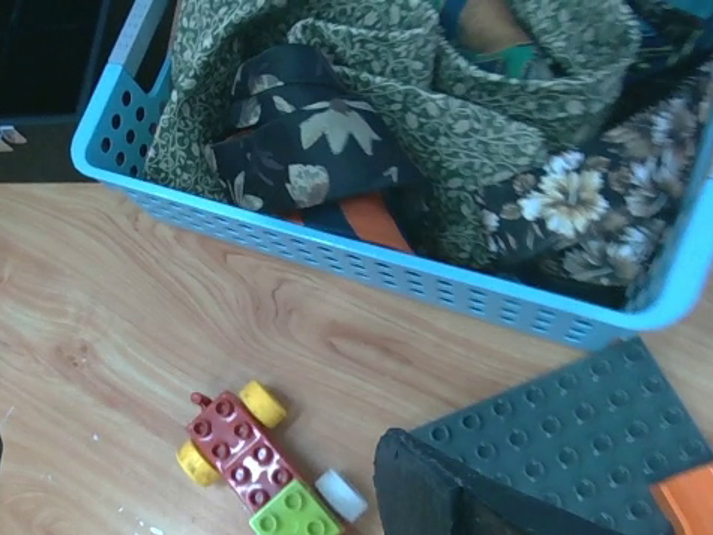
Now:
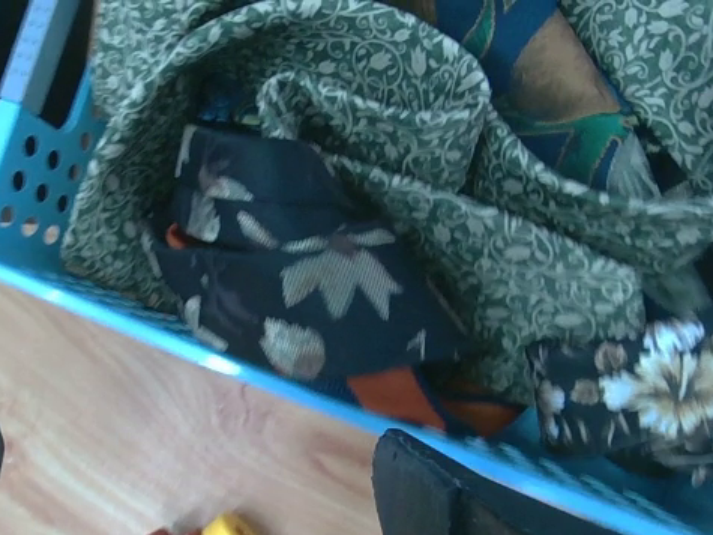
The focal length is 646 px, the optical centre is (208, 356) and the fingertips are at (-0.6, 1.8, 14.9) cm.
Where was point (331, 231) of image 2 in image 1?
[332, 98]
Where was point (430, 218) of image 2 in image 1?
[403, 108]
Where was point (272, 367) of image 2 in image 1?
[294, 205]
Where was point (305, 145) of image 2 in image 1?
[317, 49]
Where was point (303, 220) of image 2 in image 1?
[315, 92]
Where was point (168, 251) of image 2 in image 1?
[224, 144]
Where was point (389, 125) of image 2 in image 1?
[373, 44]
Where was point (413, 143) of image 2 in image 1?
[390, 56]
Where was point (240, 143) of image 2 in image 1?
[275, 50]
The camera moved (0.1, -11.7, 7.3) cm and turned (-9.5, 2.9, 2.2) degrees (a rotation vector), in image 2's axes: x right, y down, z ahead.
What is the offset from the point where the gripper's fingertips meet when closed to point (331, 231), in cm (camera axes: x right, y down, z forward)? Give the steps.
Same point in image 1: (332, 98)
Lens distortion: small
Without the rotation = (332, 98) rotated by (9.5, -2.9, -2.2) degrees = (295, -38)
Parallax in y = -38 - 231 = -269 px
Pixels from centre = -38 - 356 = -394 px
Depth = (focal length · move down - pixels from centre · move ahead) / parallax = (646 · (-11.7) - (-394) · 7.3) / (-269) = (-7558.2 - (-2876.2)) / (-269) = -4682 / (-269) = 17.4 cm
Right of the camera = (x - centre x) · depth / focal length = (331 - 208) · 17.4 / 646 = 3.3 cm
Down from the camera = (y - centre y) · depth / focal length = (231 - 356) · 17.4 / 646 = -3.4 cm
From the fingertips = (right, down, depth) - fingertips = (3.3, -3.4, 17.4) - (-0.6, 1.8, 14.9) = (3.9, -5.2, 2.5) cm
Would the fingertips close on that exact spot? no
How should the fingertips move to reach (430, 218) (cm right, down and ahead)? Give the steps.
Same point in image 1: (403, 108)
Lens distortion: small
Without the rotation = (403, 108) rotated by (9.5, -2.9, -2.2) degrees = (370, -27)
Parallax in y = -27 - 218 = -245 px
Pixels from centre = -27 - 356 = -383 px
Depth = (focal length · move down - pixels from centre · move ahead) / parallax = (646 · (-11.7) - (-383) · 7.3) / (-245) = (-7558.2 - (-2795.9)) / (-245) = -4762.3 / (-245) = 19.4 cm
Right of the camera = (x - centre x) · depth / focal length = (430 - 208) · 19.4 / 646 = 6.7 cm
Down from the camera = (y - centre y) · depth / focal length = (218 - 356) · 19.4 / 646 = -4.1 cm
From the fingertips = (right, down, depth) - fingertips = (6.7, -4.1, 19.4) - (-0.6, 1.8, 14.9) = (7.3, -5.9, 4.5) cm
Would the fingertips close on that exact spot? no
